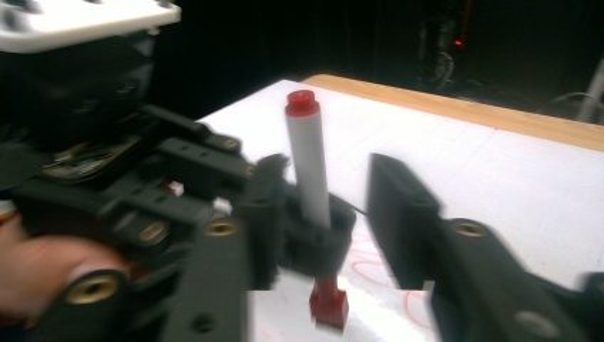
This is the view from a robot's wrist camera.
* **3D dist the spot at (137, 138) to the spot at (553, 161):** 0.368 m
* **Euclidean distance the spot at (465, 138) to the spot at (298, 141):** 0.339 m
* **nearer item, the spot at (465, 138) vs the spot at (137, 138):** the spot at (137, 138)
